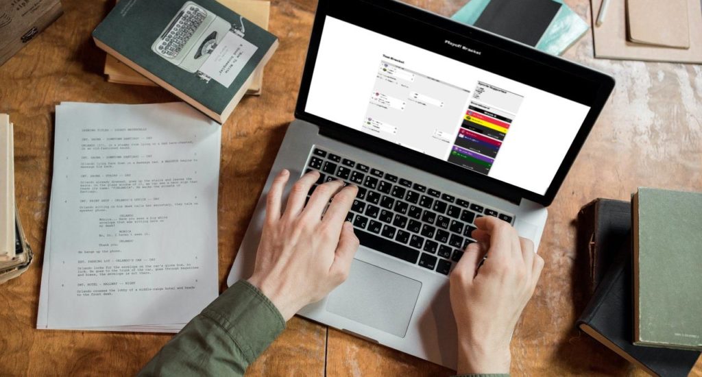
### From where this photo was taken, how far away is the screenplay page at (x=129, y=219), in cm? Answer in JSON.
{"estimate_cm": 104.7}

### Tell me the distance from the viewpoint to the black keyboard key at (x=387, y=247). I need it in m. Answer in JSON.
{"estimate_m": 1.028}

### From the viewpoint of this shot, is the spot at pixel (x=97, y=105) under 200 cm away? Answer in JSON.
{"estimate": true}

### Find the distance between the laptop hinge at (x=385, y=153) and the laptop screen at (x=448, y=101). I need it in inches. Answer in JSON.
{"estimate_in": 4.8}

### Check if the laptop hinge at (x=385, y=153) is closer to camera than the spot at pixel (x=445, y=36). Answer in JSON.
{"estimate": false}

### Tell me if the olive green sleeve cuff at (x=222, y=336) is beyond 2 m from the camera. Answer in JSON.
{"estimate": false}

